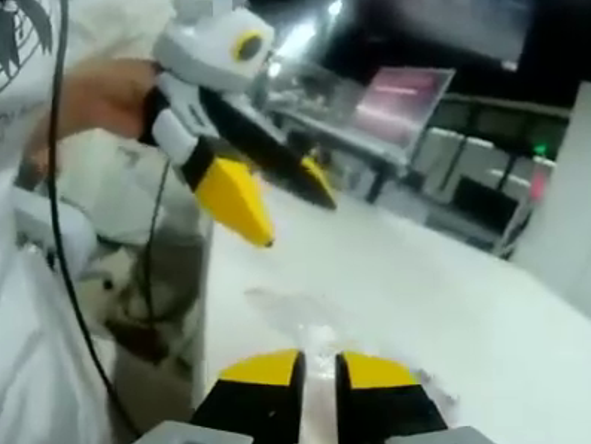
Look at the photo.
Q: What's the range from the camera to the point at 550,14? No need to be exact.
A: ~1.63 meters.
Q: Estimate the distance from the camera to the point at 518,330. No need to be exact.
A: ~0.35 meters.
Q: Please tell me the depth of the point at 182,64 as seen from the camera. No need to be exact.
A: ~0.18 meters.
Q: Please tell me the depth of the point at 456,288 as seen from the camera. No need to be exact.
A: ~0.41 meters.
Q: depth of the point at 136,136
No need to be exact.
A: ~0.20 meters.
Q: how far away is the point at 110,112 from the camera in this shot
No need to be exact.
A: ~0.19 meters.
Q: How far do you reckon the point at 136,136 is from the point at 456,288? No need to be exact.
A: ~0.44 meters.
